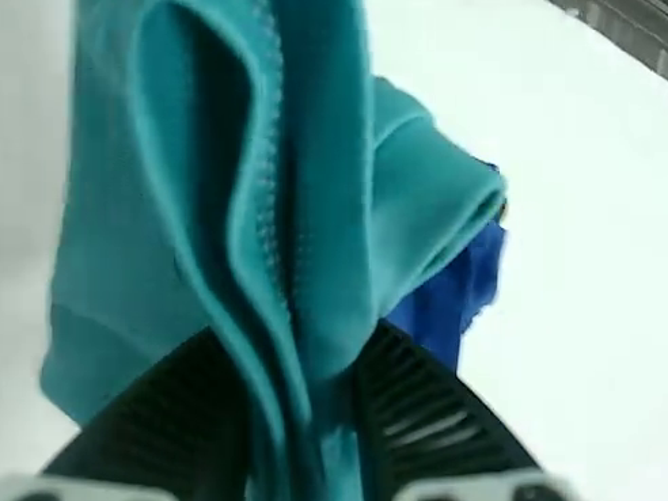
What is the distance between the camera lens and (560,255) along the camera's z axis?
1.282 ft

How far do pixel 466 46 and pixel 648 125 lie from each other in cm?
15.4

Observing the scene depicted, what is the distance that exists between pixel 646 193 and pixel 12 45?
39.4cm

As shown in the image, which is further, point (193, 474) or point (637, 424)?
point (637, 424)

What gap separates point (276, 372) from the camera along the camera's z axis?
108mm

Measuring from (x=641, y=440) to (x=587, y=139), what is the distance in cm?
20.2

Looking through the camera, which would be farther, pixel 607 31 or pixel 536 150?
pixel 607 31

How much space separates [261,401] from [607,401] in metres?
0.356

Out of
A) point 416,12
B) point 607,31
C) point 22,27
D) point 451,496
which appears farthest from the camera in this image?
point 607,31

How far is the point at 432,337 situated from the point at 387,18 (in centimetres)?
18.7

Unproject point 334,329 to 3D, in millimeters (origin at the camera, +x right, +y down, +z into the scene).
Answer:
(0, 14, 111)

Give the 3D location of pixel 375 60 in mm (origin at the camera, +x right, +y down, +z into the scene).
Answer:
(24, -110, 349)

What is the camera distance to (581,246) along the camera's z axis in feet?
1.306

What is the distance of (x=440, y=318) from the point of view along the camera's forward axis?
299 millimetres

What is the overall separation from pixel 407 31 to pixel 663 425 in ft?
1.014

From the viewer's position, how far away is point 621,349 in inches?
15.95

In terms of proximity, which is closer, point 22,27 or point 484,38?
point 22,27

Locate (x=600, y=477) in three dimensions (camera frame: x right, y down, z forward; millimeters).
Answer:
(168, 143, 392)

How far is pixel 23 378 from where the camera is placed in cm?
27.3

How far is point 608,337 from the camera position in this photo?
15.81 inches

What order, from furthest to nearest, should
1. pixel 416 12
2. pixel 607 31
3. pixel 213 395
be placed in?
pixel 607 31 > pixel 416 12 > pixel 213 395

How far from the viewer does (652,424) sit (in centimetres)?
41.2

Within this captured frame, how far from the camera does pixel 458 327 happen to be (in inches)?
11.86
